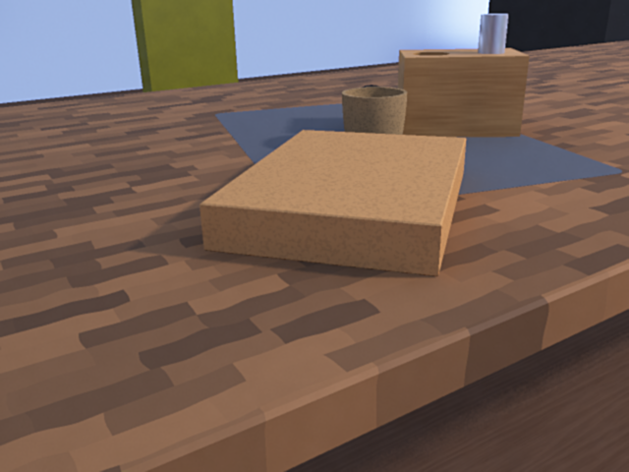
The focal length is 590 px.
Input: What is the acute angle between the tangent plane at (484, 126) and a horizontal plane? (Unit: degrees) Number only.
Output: 90
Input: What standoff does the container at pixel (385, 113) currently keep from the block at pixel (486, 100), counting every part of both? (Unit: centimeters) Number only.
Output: 1.1
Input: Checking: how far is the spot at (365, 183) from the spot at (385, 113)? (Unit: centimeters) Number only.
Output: 17.4
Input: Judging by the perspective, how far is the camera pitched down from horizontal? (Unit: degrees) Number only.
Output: 23
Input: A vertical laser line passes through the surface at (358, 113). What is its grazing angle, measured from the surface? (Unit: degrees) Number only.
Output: 4
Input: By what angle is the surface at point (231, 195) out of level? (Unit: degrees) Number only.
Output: 0
